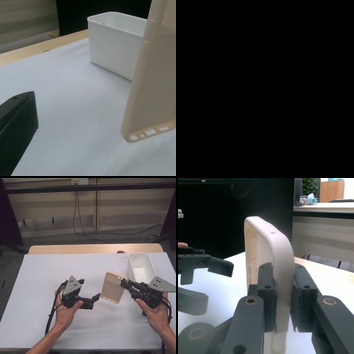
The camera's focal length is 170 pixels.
Q1. Could you check if the spot at (13, 67) is closer to the camera than 200 mm?
[A] No
[B] Yes
A1. [A] No

Q2. What's the range from the camera to the case at (172, 67)?
[A] 387 mm
[B] 239 mm
[C] 147 mm
A2. [C] 147 mm

Q3. How far back from the lens is the spot at (46, 82)?
[A] 142 mm
[B] 685 mm
[C] 312 mm
A3. [C] 312 mm

Q4. Could you estimate how much farther the spot at (38, 35) is from the camera than the spot at (100, 47)?
[A] 1315 mm
[B] 2755 mm
A4. [A] 1315 mm

Q5. Based on this photo, what's the distance between the spot at (169, 7) and the case at (172, 67)?
[A] 52 mm
[B] 92 mm
[C] 29 mm
[D] 16 mm
A5. [A] 52 mm

